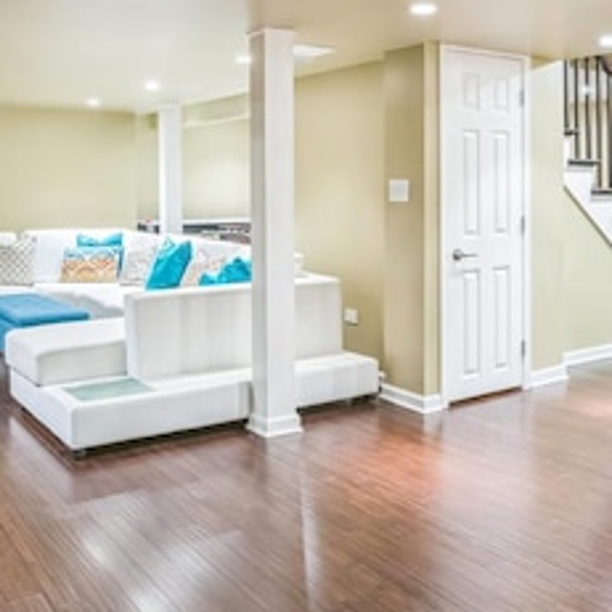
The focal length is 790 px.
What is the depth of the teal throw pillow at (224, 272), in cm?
496.1
